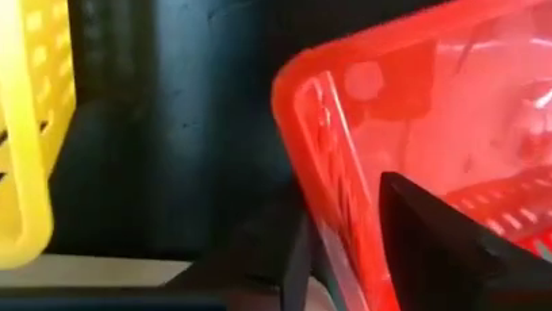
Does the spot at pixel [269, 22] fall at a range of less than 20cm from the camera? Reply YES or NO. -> YES
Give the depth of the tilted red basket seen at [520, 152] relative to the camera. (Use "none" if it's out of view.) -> 13.7cm
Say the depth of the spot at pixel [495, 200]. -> 14.2cm
